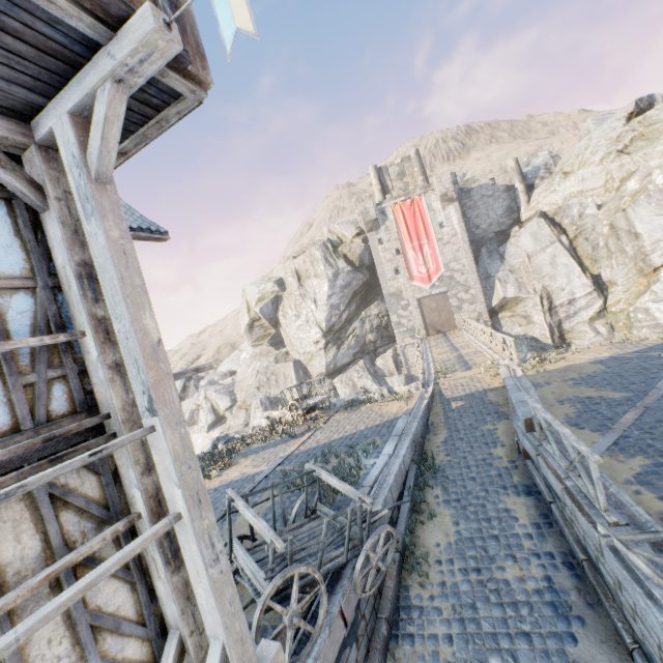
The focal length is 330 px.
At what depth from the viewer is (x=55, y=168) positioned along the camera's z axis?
3.32 meters

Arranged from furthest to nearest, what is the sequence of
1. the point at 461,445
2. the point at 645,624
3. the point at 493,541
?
1. the point at 461,445
2. the point at 493,541
3. the point at 645,624

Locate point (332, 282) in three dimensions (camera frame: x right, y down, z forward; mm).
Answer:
(55, -5251, 35375)

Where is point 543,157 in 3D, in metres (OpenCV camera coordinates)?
(21.25, -17.40, 33.25)

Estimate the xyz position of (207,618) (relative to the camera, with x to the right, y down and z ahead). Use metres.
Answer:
(-1.18, 2.75, 3.17)

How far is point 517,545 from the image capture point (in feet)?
23.8

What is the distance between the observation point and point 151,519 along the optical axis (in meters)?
3.34

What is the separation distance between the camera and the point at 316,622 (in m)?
4.95

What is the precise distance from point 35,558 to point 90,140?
11.9 feet

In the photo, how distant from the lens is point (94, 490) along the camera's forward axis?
329 cm

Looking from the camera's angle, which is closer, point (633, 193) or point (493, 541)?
point (493, 541)

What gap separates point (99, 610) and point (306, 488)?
12.6 ft

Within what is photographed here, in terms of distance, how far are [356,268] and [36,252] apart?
111 feet

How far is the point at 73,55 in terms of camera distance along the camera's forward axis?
2693mm

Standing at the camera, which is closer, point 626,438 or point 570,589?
point 570,589

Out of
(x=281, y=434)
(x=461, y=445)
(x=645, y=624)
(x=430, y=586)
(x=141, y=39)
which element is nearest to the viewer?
(x=141, y=39)

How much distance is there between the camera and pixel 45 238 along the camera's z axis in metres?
3.40

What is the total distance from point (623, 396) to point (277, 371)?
1300 inches

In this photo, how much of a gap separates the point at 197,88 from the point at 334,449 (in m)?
9.69

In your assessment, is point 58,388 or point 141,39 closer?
point 141,39

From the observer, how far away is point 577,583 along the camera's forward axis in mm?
6207

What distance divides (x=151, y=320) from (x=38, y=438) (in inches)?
51.4

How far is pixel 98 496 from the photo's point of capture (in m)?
3.31
